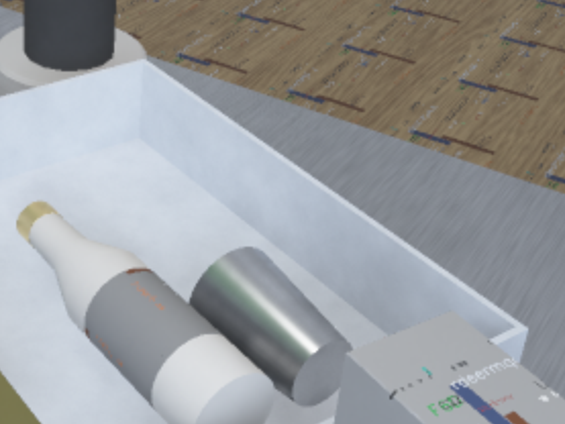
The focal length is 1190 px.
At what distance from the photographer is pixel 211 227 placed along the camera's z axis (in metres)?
0.901

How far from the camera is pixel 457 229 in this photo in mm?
941

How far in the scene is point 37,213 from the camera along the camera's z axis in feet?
2.668

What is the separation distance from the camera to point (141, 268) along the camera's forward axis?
75.3 cm

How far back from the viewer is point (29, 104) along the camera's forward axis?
904 millimetres

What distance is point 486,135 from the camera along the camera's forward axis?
267.1 centimetres

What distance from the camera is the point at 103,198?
0.916 meters
